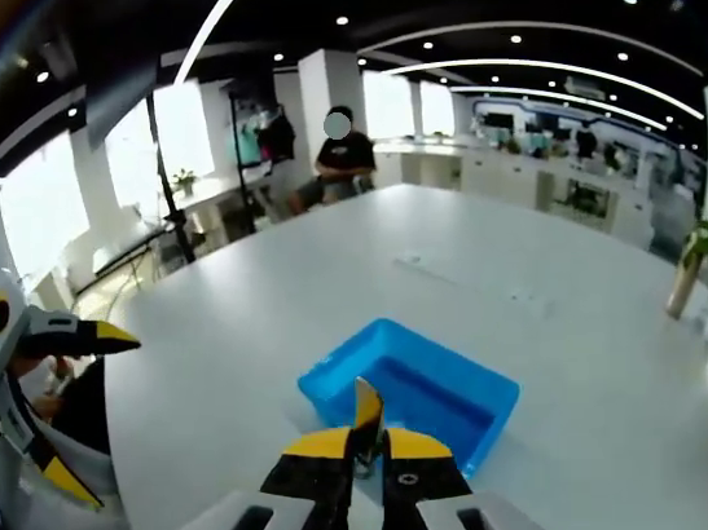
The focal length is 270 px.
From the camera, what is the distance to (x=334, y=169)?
2.059m

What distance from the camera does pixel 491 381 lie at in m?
0.210

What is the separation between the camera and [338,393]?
0.883ft

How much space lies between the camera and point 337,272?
0.512 m

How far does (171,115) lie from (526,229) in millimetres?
4065

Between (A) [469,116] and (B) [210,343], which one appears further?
(A) [469,116]

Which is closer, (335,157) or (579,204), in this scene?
(335,157)

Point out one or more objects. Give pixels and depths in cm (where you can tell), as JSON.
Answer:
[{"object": "tweezers", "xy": [365, 409]}, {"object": "container", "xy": [414, 383], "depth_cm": 27.0}]

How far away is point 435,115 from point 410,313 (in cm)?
569.1

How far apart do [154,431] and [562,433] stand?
463mm

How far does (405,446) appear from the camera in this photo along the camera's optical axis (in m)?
0.078

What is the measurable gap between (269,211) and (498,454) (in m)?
2.259

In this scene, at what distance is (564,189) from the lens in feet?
9.749

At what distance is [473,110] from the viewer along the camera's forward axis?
493.0cm

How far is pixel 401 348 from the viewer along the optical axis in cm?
28.5

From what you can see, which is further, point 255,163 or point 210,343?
point 255,163

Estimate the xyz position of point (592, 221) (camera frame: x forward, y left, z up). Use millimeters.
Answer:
(2488, -2998, 660)

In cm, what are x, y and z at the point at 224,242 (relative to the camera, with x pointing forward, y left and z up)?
(254.1, 129.8, 25.0)
